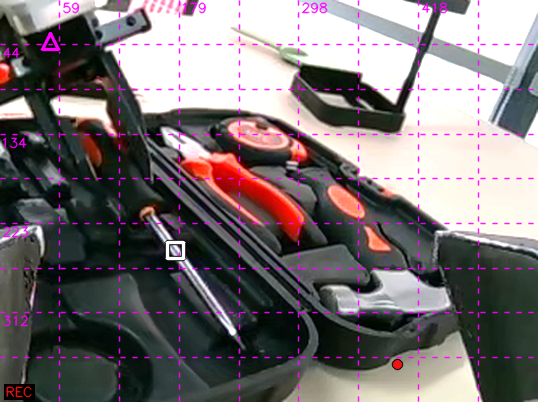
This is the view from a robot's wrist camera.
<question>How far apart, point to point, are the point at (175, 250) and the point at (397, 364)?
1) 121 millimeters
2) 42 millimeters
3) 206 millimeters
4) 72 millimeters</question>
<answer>1</answer>
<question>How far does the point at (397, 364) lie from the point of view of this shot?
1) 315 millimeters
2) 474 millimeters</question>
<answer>1</answer>
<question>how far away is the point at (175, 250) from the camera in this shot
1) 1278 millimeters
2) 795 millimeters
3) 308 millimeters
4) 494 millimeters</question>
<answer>3</answer>
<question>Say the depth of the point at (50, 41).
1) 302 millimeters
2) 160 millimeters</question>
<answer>1</answer>
